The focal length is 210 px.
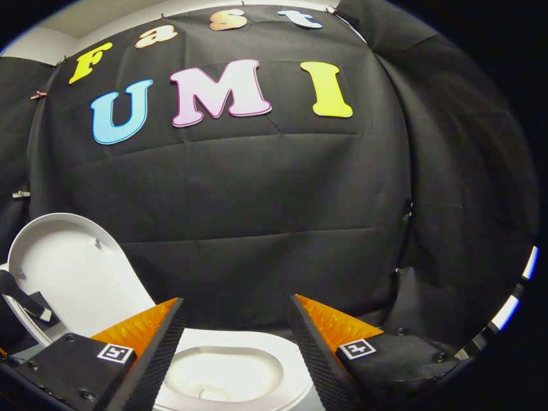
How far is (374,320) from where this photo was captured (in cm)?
81.1

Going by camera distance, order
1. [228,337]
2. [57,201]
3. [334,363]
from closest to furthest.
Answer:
[334,363], [228,337], [57,201]

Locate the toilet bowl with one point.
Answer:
(231, 377)

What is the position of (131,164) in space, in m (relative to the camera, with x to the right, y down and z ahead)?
(-0.527, -0.191, 0.654)

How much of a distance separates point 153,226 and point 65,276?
44.5cm

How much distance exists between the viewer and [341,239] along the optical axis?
75.5 centimetres

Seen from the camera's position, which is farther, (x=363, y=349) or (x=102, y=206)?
(x=102, y=206)

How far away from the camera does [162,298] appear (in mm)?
713

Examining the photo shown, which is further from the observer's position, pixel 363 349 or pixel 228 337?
pixel 228 337

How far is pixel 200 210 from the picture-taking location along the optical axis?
27.48 inches

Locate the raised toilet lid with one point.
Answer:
[76, 273]

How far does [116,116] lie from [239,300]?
3.319 feet

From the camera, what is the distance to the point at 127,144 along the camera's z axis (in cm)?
64.5

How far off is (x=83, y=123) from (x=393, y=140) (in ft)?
4.43

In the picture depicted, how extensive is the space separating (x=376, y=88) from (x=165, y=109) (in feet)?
2.86

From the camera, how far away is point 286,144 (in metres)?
0.70

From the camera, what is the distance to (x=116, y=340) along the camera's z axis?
0.206ft

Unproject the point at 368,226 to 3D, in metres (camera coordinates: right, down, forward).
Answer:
(0.368, 0.085, 0.761)

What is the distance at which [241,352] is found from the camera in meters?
0.36
